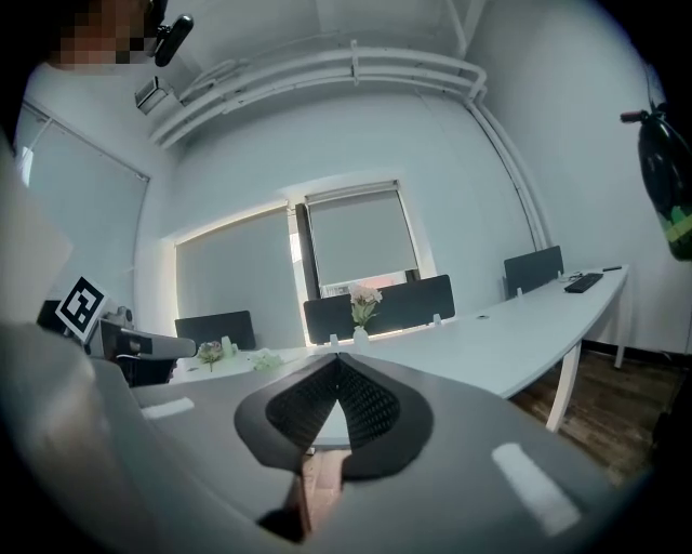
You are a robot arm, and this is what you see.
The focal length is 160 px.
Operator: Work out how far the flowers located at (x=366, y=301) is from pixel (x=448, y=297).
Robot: 49.3 centimeters.
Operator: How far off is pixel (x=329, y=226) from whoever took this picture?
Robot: 112.3 centimeters.
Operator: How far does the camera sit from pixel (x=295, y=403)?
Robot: 6.0 centimeters.
